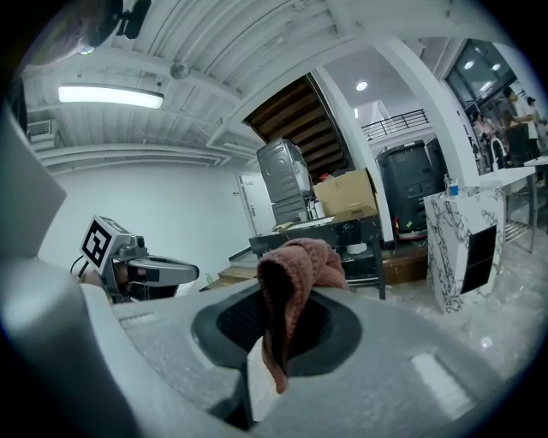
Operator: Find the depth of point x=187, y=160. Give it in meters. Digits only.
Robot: 2.255
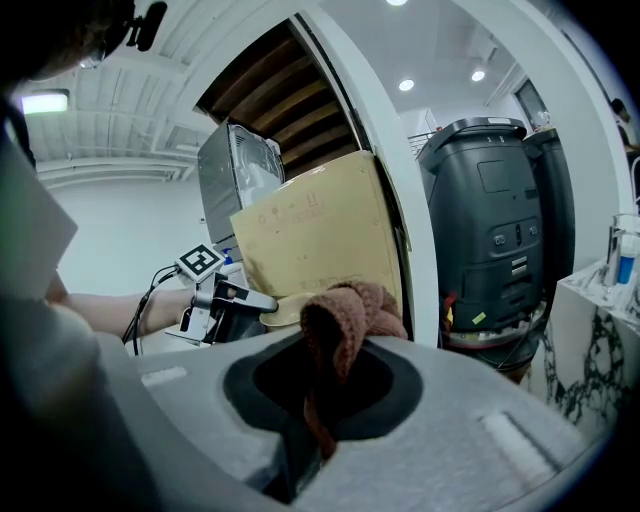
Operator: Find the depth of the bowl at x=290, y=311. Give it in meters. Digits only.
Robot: 0.267
